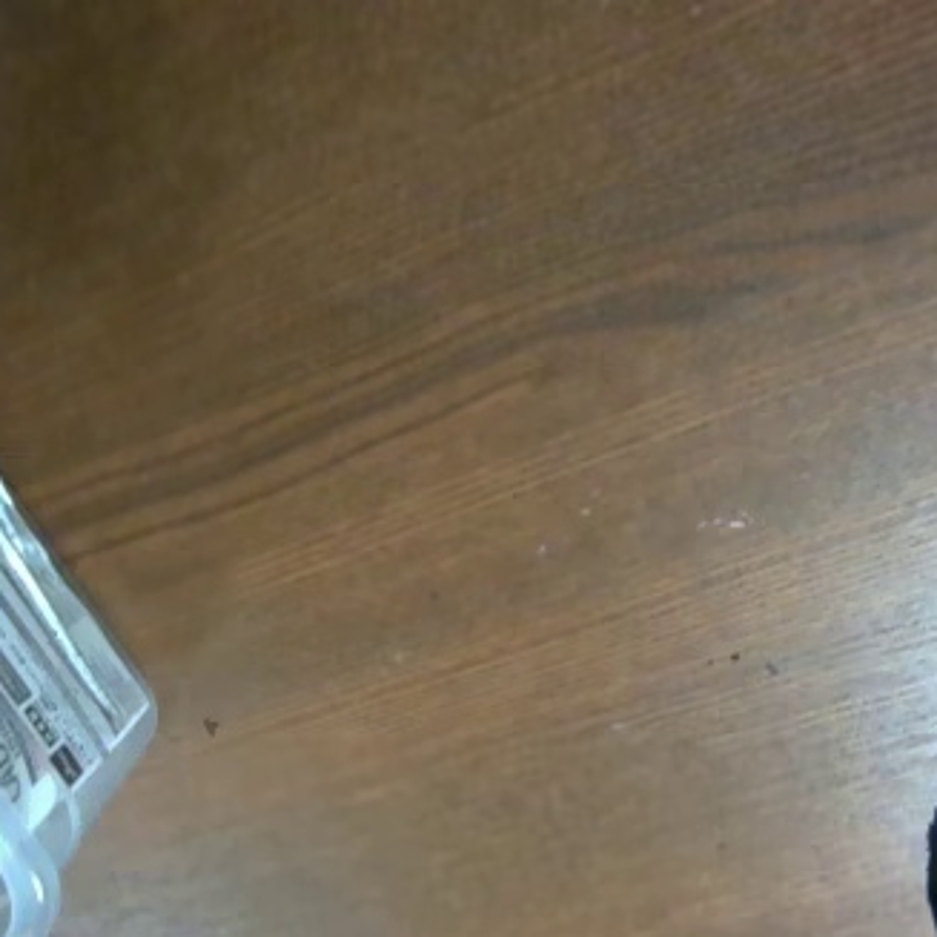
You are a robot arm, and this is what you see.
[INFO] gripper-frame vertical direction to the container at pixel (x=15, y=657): down
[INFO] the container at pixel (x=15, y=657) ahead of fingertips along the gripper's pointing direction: 14 cm
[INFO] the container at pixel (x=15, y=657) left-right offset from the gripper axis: left 11 cm
